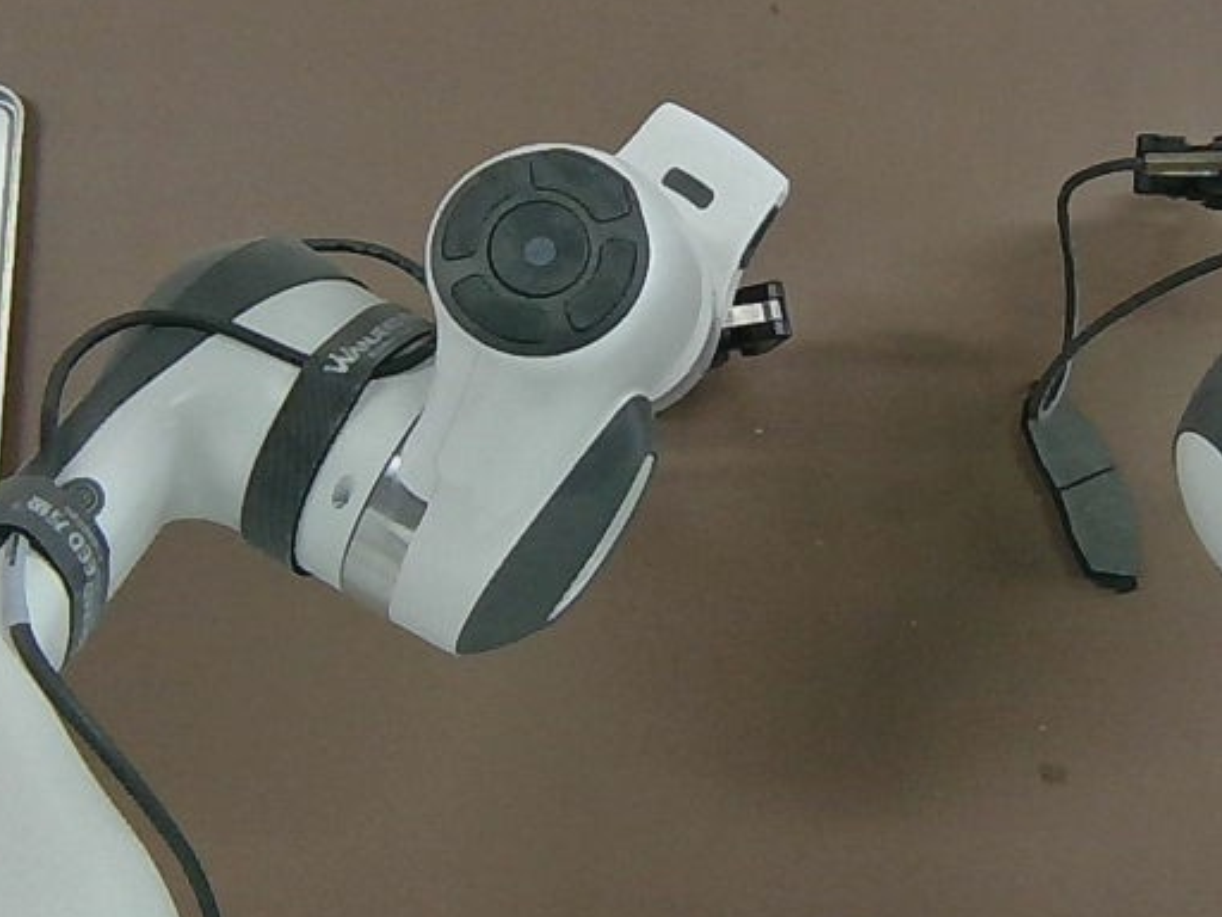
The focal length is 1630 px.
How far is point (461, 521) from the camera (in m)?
0.542
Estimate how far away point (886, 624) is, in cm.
85.8
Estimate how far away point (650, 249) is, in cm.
53.3
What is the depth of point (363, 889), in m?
0.837
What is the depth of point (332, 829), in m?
0.845
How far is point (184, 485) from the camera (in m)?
0.558
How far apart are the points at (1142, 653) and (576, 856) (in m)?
0.314
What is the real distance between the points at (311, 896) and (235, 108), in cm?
41.8
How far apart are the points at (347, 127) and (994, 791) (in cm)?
49.5
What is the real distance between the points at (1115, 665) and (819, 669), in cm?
15.5
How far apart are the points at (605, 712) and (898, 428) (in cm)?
21.4
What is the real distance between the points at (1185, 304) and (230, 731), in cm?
55.3
